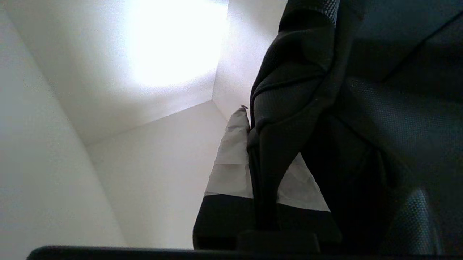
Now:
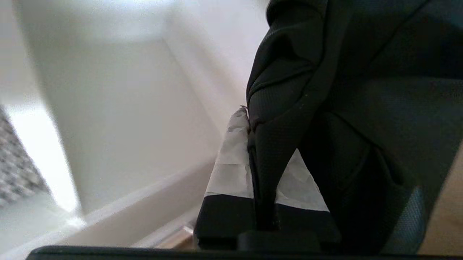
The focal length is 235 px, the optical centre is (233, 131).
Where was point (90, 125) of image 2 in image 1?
[149, 203]
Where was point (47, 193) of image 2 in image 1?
out of view
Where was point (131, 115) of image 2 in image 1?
[185, 185]
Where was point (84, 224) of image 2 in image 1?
out of view
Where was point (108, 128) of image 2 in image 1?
[165, 204]
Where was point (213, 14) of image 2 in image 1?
[252, 73]
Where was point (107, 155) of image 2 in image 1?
[167, 233]
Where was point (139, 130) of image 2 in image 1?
[195, 200]
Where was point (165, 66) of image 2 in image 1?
[211, 126]
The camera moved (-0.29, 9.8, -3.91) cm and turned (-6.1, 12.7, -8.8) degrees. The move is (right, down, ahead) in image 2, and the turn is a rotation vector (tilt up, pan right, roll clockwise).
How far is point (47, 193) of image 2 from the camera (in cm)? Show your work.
In image 1: out of view, so can't triangulate
Estimated depth ≈ 49.8 cm
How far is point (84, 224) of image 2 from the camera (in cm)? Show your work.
In image 1: out of view, so can't triangulate
Estimated depth ≈ 52.3 cm
